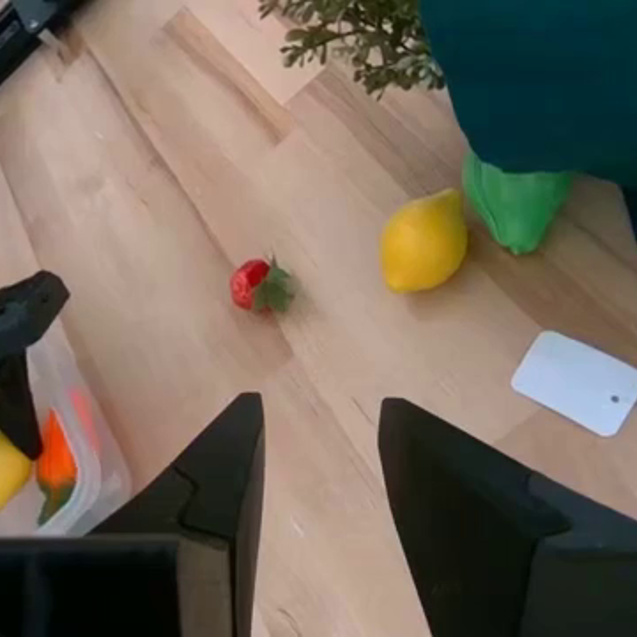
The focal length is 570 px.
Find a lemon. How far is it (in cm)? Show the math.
Position in the image: (425, 230)
Endpoints: (416, 200), (430, 287)
Size in pixels = √((430 - 416)² + (287 - 200)²) = 88 px
Real size ≈ 4.6 cm
Depth = focal length · real size / size in pixels = 570 · 4.6 / 88 = 29.8 cm
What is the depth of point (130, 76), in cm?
50.7
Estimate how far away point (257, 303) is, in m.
0.340
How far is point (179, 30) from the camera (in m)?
0.496
